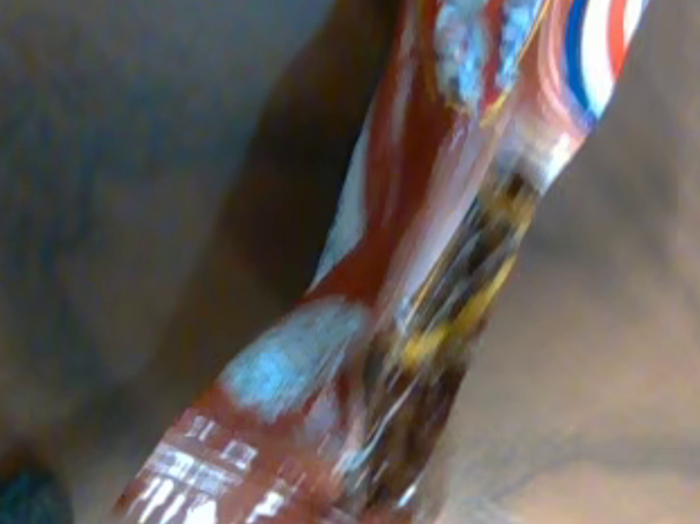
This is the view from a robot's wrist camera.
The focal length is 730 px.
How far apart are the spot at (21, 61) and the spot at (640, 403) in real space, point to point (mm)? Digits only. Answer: 132
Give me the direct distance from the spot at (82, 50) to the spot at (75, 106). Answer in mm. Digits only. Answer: 7
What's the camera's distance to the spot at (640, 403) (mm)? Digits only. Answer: 153
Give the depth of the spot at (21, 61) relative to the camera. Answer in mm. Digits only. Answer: 88
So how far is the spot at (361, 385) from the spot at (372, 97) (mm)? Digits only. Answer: 43
